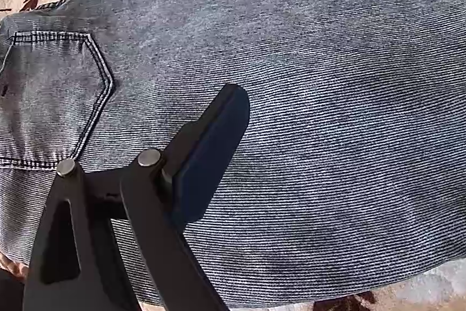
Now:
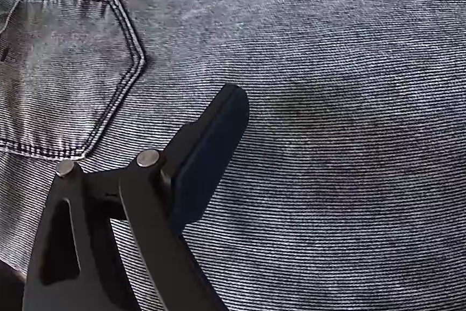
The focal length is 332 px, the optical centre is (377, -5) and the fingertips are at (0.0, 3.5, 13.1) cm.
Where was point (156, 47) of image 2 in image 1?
[121, 72]
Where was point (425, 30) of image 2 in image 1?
[314, 40]
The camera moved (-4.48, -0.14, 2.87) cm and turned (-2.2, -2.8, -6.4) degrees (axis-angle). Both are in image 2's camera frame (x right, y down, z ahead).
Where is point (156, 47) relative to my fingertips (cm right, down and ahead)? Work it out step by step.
Match in image 1: (121, 72)
Lens distortion: too large to triangulate
Depth by eye: about 13.6 cm
Right of the camera: about -10.9 cm
Down from the camera: about 2.6 cm
Offset = (right, down, depth) - fingertips = (-10.9, 2.6, 13.6) - (0.0, 3.5, 13.1) = (-10.9, -0.9, 0.5) cm
Between the fingers? no
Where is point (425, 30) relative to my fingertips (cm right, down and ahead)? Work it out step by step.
Match in image 1: (314, 40)
Lens distortion: small
With the camera's turn undone = (314, 40) rotated by (2.2, 2.8, 6.4) degrees = (327, 20)
Shift in x = 327 - 425 = -98 px
Pixels from centre = 327 - 377 = -50 px
Depth = (focal length * move right - pixels from centre * move ahead) / shift = (332 * (-4.48) - (-50) * 2.87) / (-98) = (-1487.36 - (-143.5)) / (-98) = -1343.86 / (-98) = 13.7 cm
Right of the camera = (x - centre x) * depth / focal length = (425 - 377) * 13.7 / 332 = 2.0 cm
Down from the camera = (y - centre y) * depth / focal length = (30 - (-5)) * 13.7 / 332 = 1.4 cm
Offset = (right, down, depth) - fingertips = (2.0, 1.4, 13.7) - (0.0, 3.5, 13.1) = (2.0, -2.1, 0.6) cm
Between the fingers? maybe
